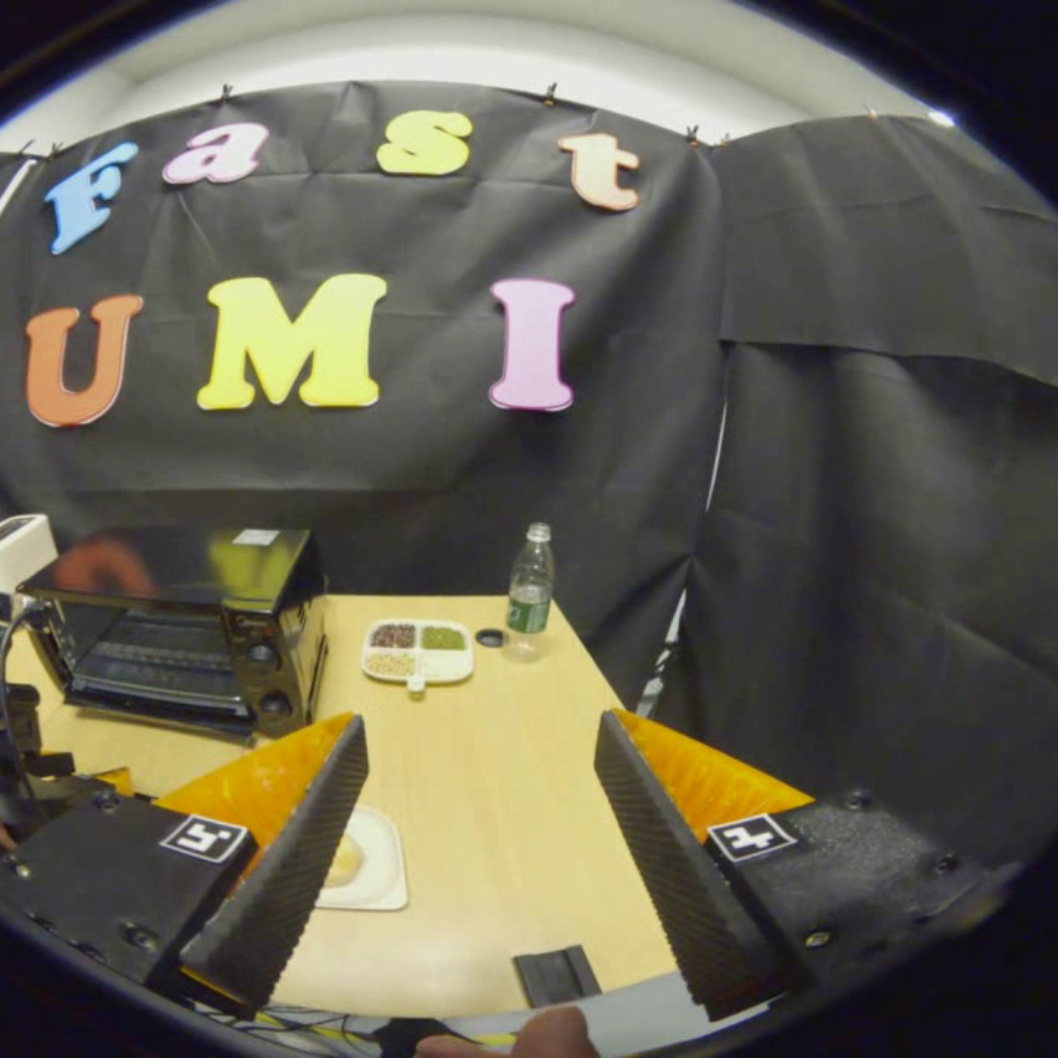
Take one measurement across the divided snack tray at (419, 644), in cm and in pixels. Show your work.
Real span ≈ 15.0 cm
Edges: (363, 650), (472, 650)
Span in the image = 472 - 363 = 109 px
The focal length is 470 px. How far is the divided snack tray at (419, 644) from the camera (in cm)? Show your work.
Distance from the camera = focal length * real span / span in the image = 470 * 15.0 / 109 = 64.7 cm
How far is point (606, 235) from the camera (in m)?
0.81
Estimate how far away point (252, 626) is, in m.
0.40
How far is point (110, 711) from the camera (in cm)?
40.4
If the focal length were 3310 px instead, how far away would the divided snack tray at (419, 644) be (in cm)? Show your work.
Distance from the camera = focal length * real span / span in the image = 3310 * 15.0 / 109 = 455.5 cm
